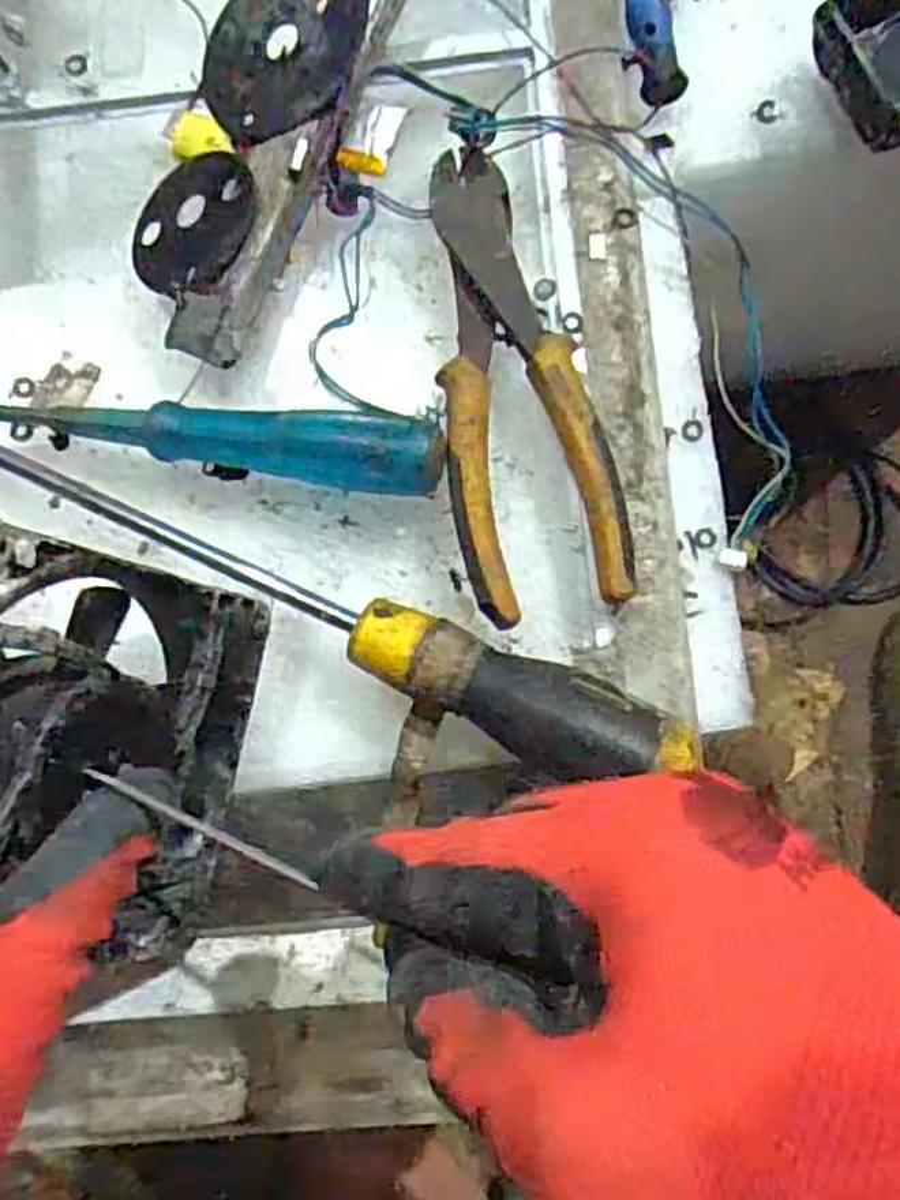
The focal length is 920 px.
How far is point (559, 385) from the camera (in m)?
0.320
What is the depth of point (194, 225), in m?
0.338
